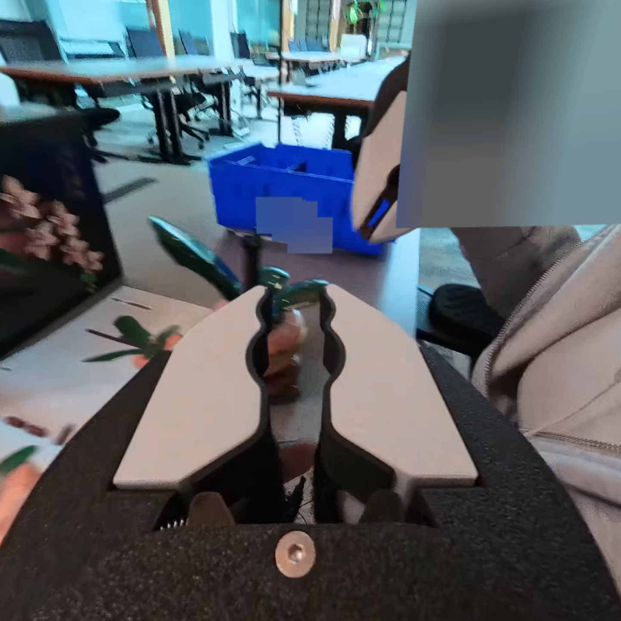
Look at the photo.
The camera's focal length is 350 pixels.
How far back from the lens is the spot at pixel column 123, row 502? (Unit: centimetres) Return JSON. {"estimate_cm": 5.9}
Any idea how far the spot at pixel column 123, row 502 is from the spot at pixel column 388, row 333? (Unit: centimetres) Return JSON. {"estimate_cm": 7.4}
Depth estimate for the spot at pixel column 345, row 458, please. (Unit: centimetres) Return JSON. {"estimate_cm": 7.0}
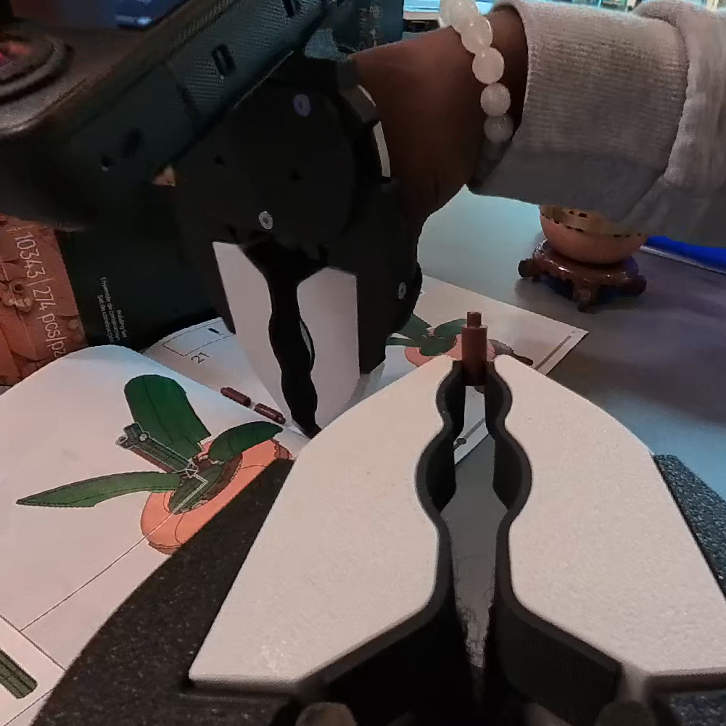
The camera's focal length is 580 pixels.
How far back from the lens is the spot at pixel column 449, row 117? (Unit: centimetres) Return JSON. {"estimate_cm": 22.5}
Any idea how far the spot at pixel column 355, row 300 is from the spot at pixel column 33, row 291? (Unit: centimetres) Return JSON. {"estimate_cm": 15.7}
Depth estimate for the spot at pixel column 619, row 133, please. (Unit: centimetres) Return JSON. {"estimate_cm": 23.2}
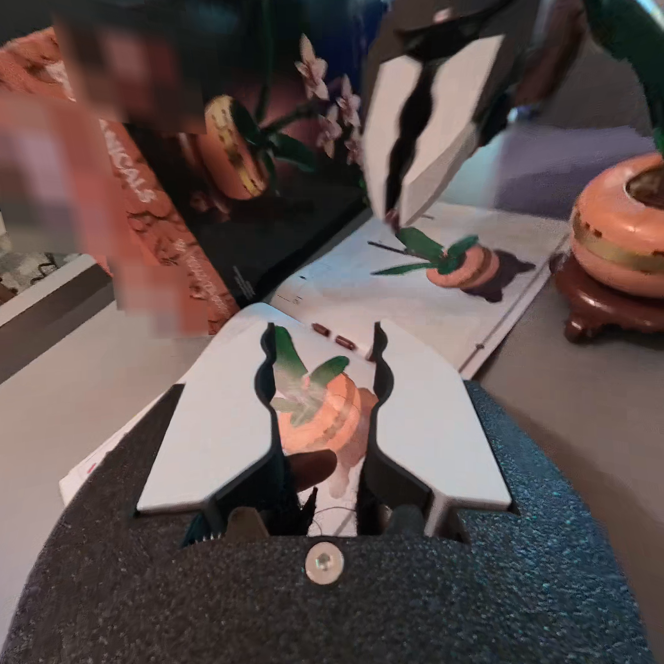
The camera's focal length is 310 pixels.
How far back from the lens is the spot at pixel column 160, row 453? (Unit: centimetres) Return JSON. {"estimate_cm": 7.0}
Any idea how far the spot at pixel column 654, row 192 is from the spot at pixel column 493, row 428? (Unit: centimetres) Return JSON. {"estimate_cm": 15.8}
Depth estimate for the spot at pixel column 398, row 638, please. (Unit: centimetres) Return JSON. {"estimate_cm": 4.1}
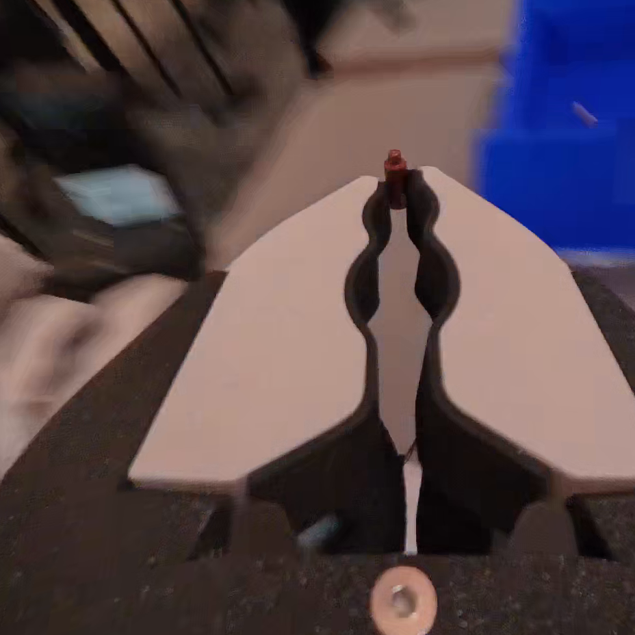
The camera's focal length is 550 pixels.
How far back from the lens is the spot at pixel column 562, row 232? (Unit: centimetres) Return JSON. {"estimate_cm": 27.6}
Any idea how far the spot at pixel column 248, row 111 is from the spot at pixel column 95, row 187? (Unit: centimetres) Return JSON. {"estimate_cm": 175.1}
Depth estimate for the spot at pixel column 385, row 389, please. (Unit: centimetres) Return JSON. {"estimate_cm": 30.7}
